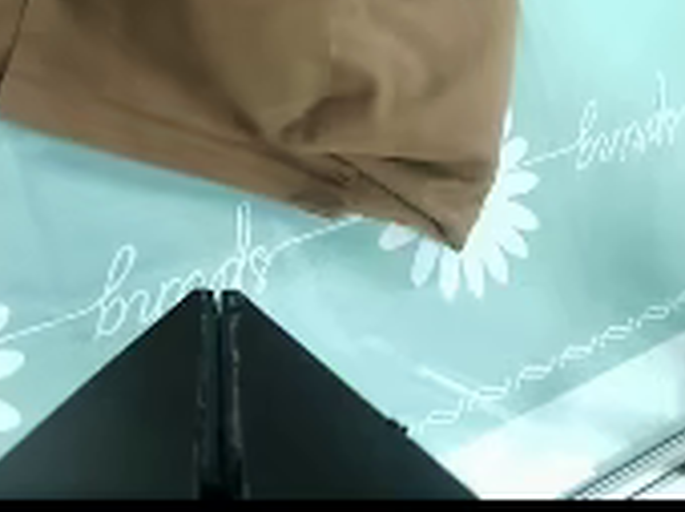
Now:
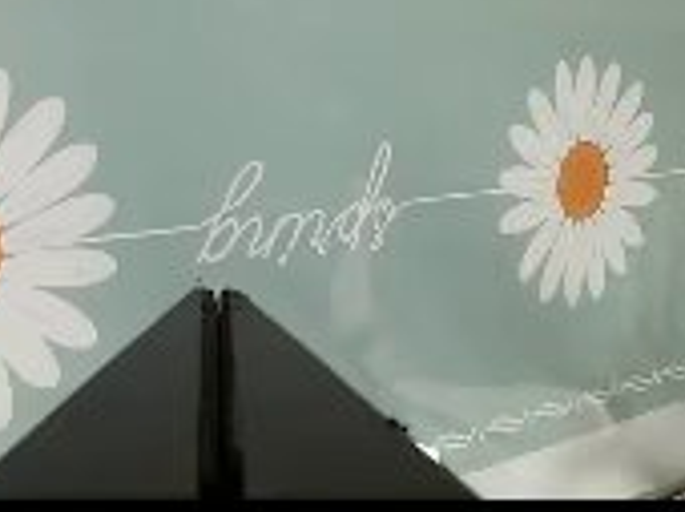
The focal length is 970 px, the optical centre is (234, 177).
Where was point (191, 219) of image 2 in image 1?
[79, 306]
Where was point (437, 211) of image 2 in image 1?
[312, 247]
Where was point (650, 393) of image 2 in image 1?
[596, 356]
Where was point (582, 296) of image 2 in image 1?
[488, 285]
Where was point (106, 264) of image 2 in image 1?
[14, 358]
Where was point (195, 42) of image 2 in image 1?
[45, 167]
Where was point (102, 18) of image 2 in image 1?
out of view
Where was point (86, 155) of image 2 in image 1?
out of view
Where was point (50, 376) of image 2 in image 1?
out of view
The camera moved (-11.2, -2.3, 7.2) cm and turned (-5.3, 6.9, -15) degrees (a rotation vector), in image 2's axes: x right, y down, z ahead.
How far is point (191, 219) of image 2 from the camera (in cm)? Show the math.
In image 1: (79, 306)
Lens distortion: small
Corrected for the turn = (79, 306) rotated by (5.3, -6.9, 15) degrees = (-58, 158)
Parallax in x = -58 - 191 = -249 px
Pixels from centre = -58 - 234 = -292 px
Depth = (focal length × move right - pixels from centre × move ahead) / parallax = (970 × (-11.2) - (-292) × 7.2) / (-249) = (-10864 - (-2102.4)) / (-249) = -8761.6 / (-249) = 35.2 cm
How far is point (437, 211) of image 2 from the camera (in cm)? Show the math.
In image 1: (312, 247)
Lens distortion: small
Corrected for the turn = (312, 247) rotated by (5.3, -6.9, 15) degrees = (187, 161)
Parallax in x = 187 - 437 = -250 px
Pixels from centre = 187 - 234 = -47 px
Depth = (focal length × move right - pixels from centre × move ahead) / parallax = (970 × (-11.2) - (-47) × 7.2) / (-250) = (-10864 - (-338.4)) / (-250) = -10525.6 / (-250) = 42.1 cm
